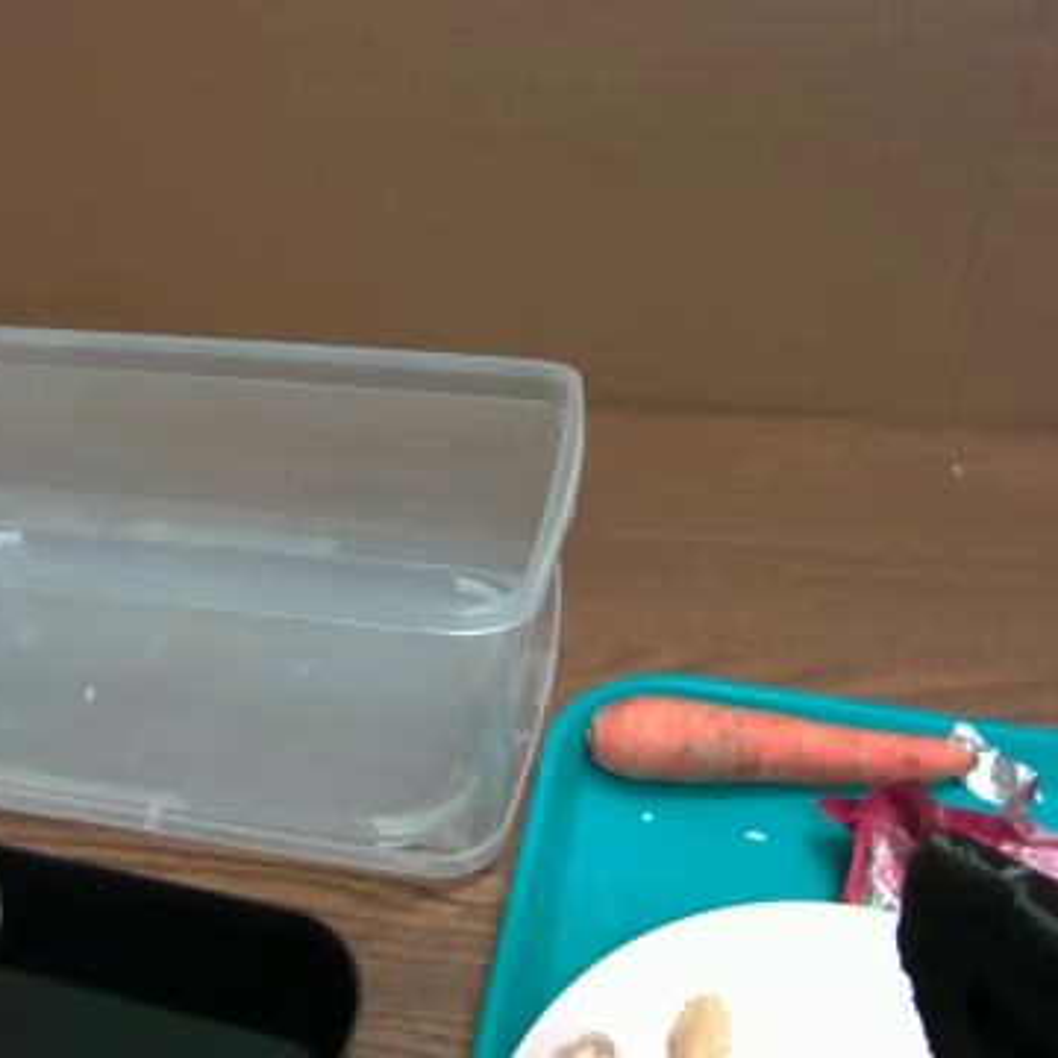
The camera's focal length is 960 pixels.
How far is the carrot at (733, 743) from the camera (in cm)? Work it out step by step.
Actual span ≈ 13.1 cm
Edge pixels: (589, 735), (976, 757)
Span in pixels = sqrt((976 - 589)^2 + (757 - 735)^2) = 388 px
Depth = focal length * actual span / span in pixels = 960 * 13.1 / 388 = 32.4 cm
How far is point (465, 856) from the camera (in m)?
0.294
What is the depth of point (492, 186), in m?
0.562
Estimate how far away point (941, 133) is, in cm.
51.3
